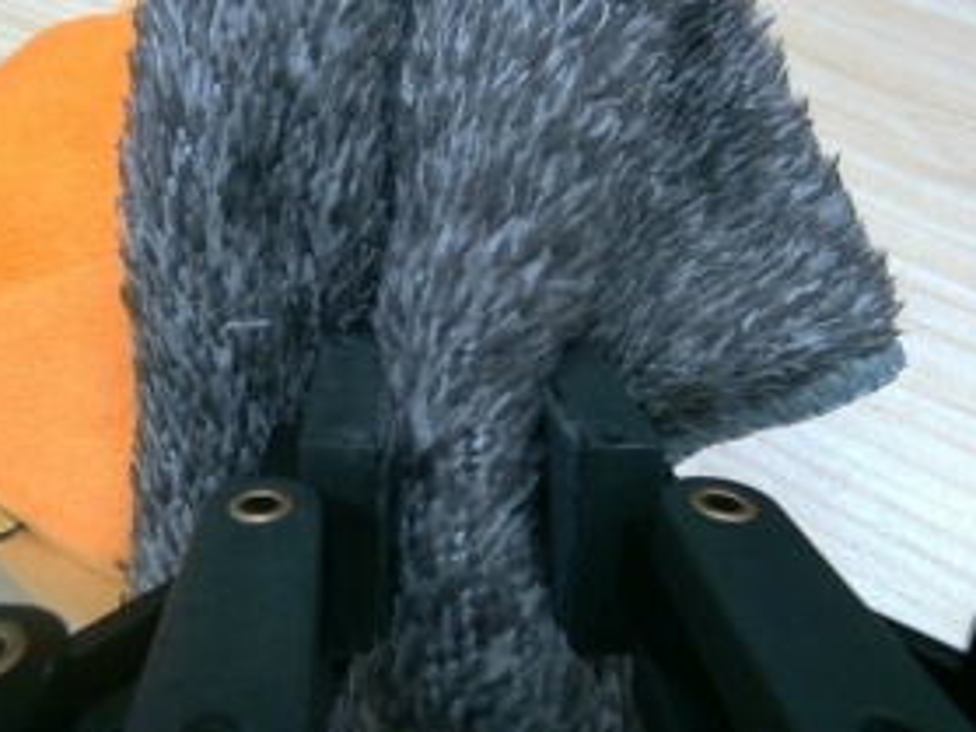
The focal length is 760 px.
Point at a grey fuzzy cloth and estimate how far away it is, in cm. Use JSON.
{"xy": [470, 148], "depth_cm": 8.6}
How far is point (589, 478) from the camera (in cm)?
7.4
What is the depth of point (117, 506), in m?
0.122
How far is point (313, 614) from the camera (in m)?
0.058
